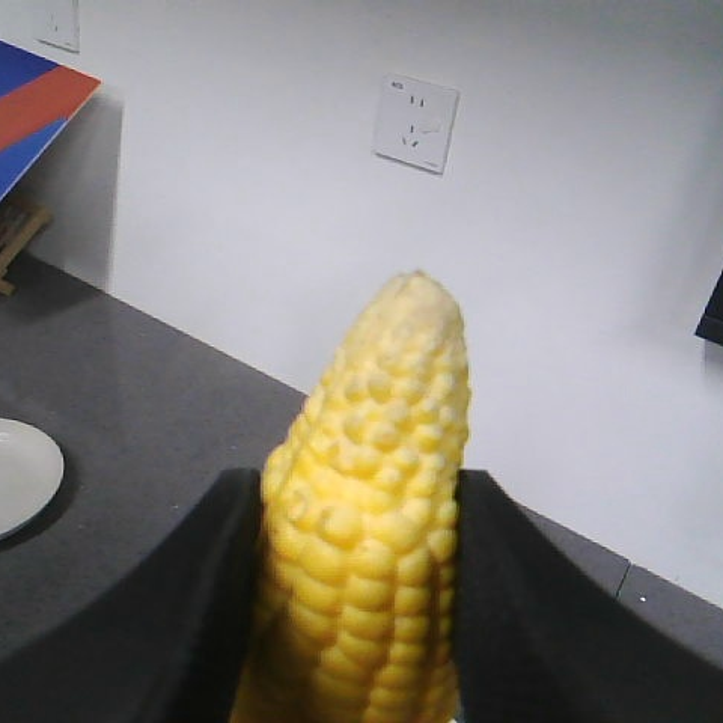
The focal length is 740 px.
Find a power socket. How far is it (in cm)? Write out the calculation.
Location: (416, 109)
Edges: (405, 161), (422, 82)
Apparent size = √((422 - 405)² + (161 - 82)²) = 81 px
True size ≈ 8.5 cm
Depth = focal length · true size / apparent size = 740 · 8.5 / 81 = 77.7 cm
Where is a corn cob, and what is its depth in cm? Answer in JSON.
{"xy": [356, 573], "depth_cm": 9.2}
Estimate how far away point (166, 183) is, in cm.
104.1
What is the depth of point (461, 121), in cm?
77.8
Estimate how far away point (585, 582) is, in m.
0.084
